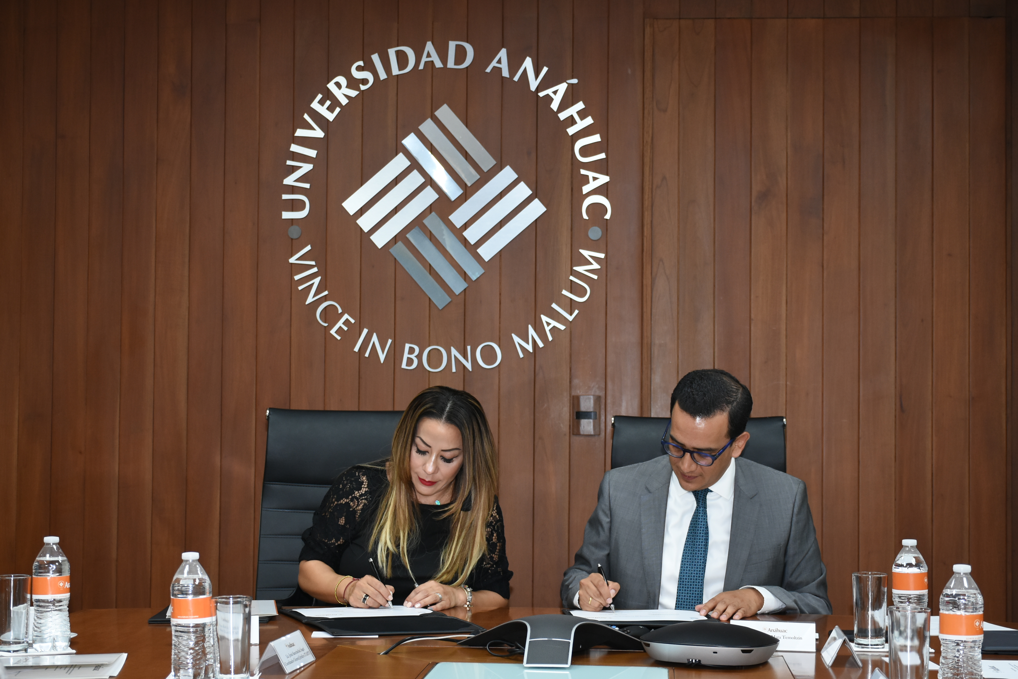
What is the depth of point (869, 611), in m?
2.94
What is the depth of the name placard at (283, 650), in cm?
270.8
